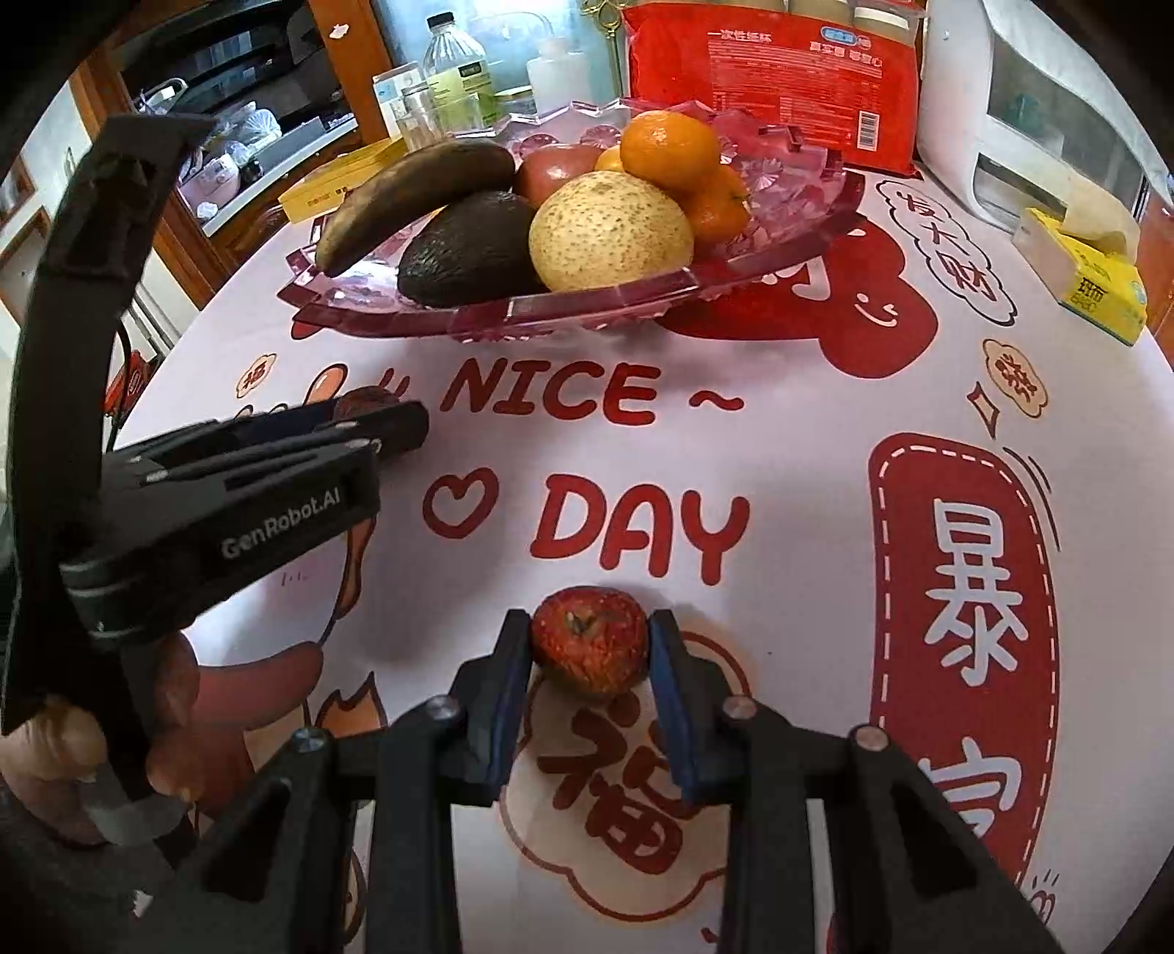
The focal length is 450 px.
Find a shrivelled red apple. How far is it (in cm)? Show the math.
Position in the image: (588, 630)
Endpoints: (590, 586), (590, 696)
Span in pixels = 696 − 586 = 110 px
True span ≈ 2.8 cm
Distance from the camera = focal length × true span ÷ span in pixels = 450 × 2.8 ÷ 110 = 11.5 cm
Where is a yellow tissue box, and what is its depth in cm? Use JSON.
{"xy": [323, 190], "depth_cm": 37.7}
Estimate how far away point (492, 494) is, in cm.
16.1
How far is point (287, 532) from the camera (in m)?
0.079
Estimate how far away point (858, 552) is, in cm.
13.0
